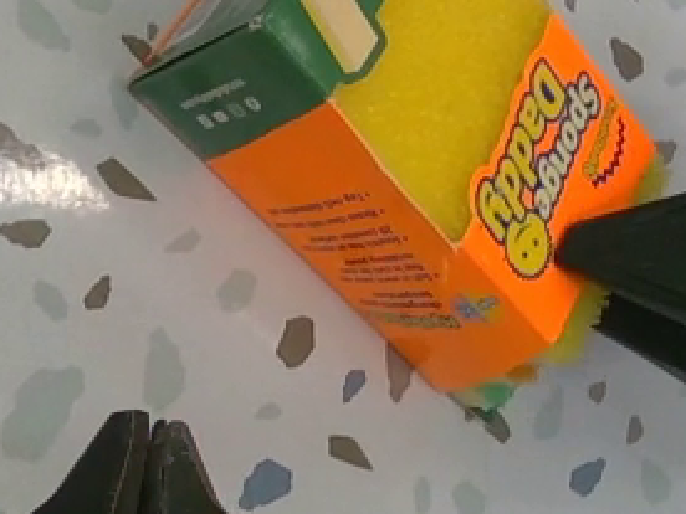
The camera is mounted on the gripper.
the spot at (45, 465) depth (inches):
9
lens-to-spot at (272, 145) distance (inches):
9
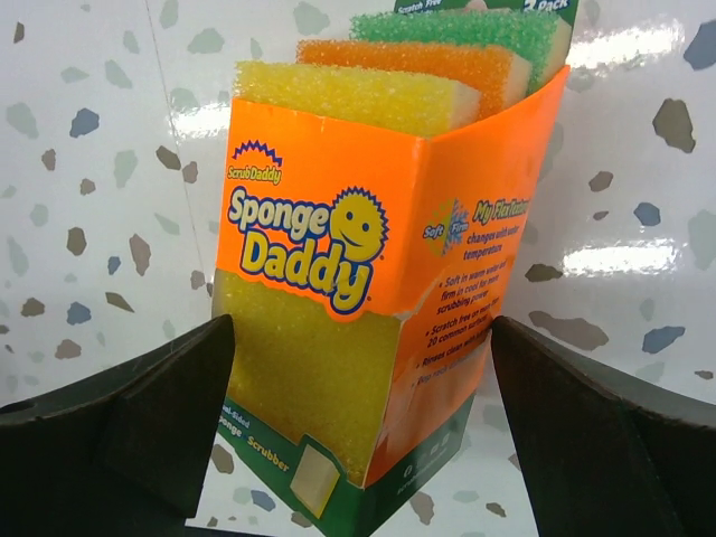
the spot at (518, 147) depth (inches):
4
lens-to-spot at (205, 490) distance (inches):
10
